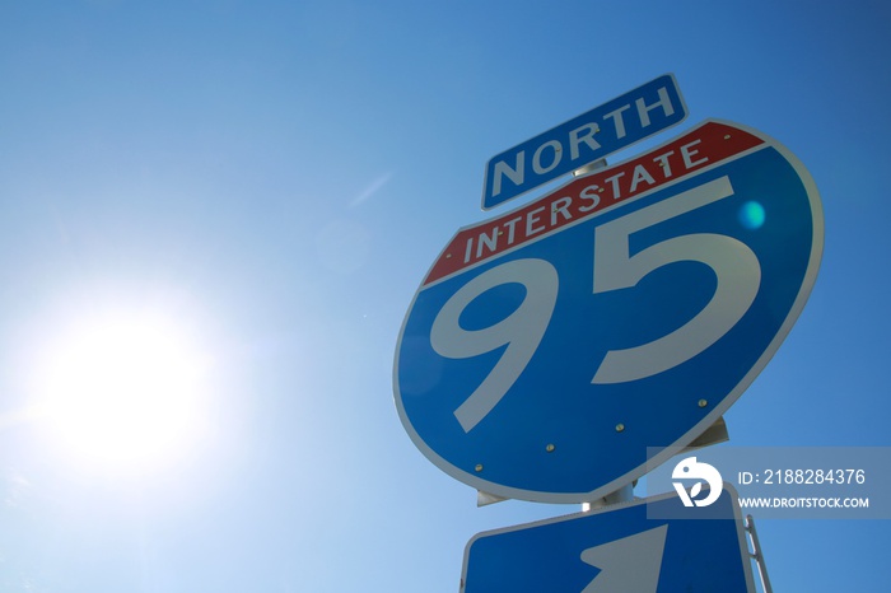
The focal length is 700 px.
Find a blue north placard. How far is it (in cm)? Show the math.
Pixel: (584, 140)
Edges: (483, 188), (679, 92)
Span in the image = √((679 - 483)² + (188 - 92)²) = 218 px
Actual span ≈ 59.9 cm
Depth = focal length · actual span / span in the image = 700 · 59.9 / 218 = 192.3 cm
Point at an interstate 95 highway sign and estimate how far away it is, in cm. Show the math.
Pixel: (607, 316)
Edges: (420, 446), (810, 178)
Span in the image = √((810 - 420)² + (446 - 178)²) = 473 px
Actual span ≈ 88.1 cm
Depth = focal length · actual span / span in the image = 700 · 88.1 / 473 = 130.4 cm
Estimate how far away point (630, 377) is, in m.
1.193
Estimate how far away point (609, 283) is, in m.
1.359
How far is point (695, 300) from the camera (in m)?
1.237
